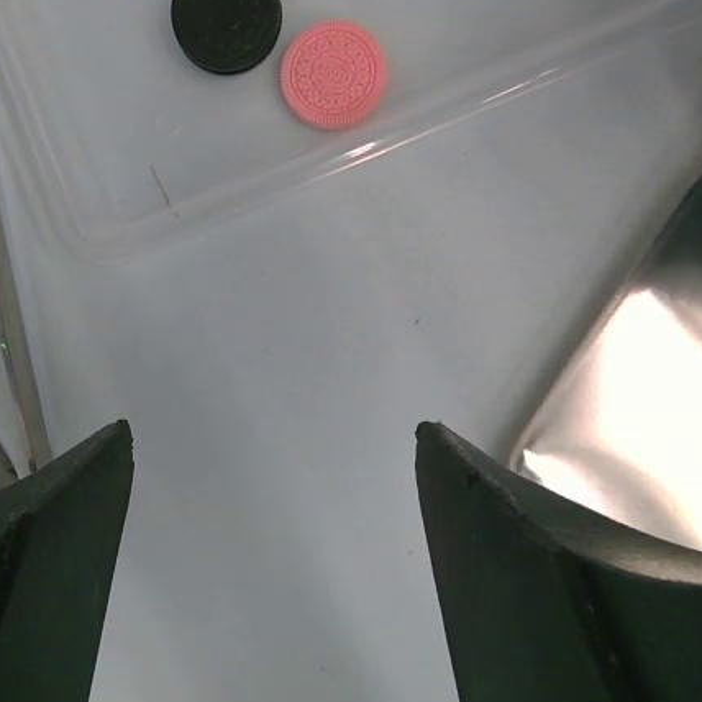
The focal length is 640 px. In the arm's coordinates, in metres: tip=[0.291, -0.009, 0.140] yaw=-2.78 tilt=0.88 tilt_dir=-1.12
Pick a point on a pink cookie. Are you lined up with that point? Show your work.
Pink cookie: at (333, 68)
Spot straight below the gripper: (311, 403)
Offset right in the picture: about 0.012 m
Offset up in the picture: about 0.140 m
Picture right, in the arm's axes = (cos(yaw), sin(yaw)) = (cos(-2.78), sin(-2.78)) = (-0.935, -0.354)
Picture up, in the arm's axes = (-sin(yaw), cos(yaw)) = (0.354, -0.935)
Move = offset right * picture right + offset up * picture up = 0.012 * (-0.935, -0.354) + 0.140 * (0.354, -0.935) = (0.038, -0.135) m
Target = tip + move = (0.291, -0.009) + (0.038, -0.135) = (0.329, -0.144) m
Distance to move = sqrt(0.038^2 + (-0.135)^2) = 0.140 m
Lined up (within 0.02 m)? 0.140 >= 0.02, so no
